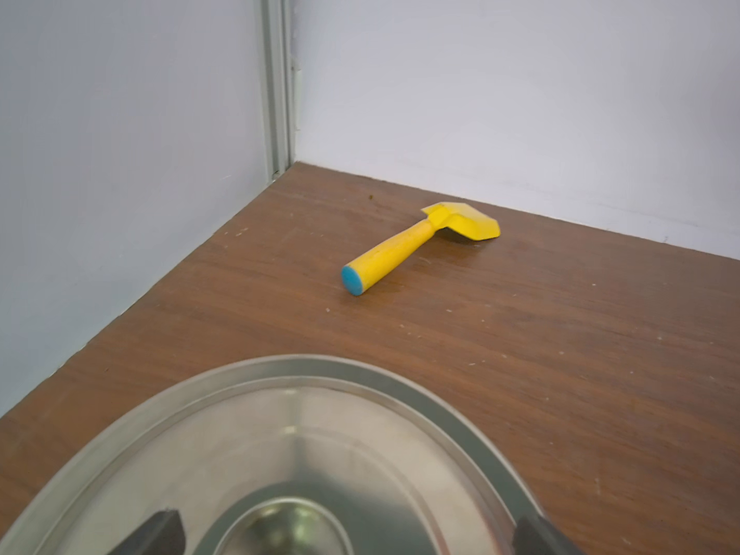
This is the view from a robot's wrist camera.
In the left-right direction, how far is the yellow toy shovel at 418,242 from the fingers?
Close to 3.1 in right.
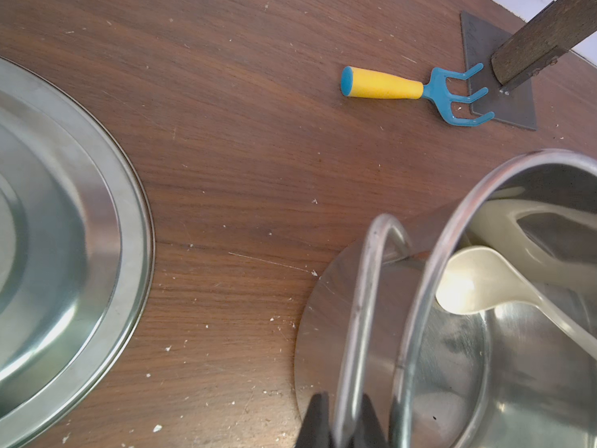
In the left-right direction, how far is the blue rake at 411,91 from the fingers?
Close to 3.5 in right.
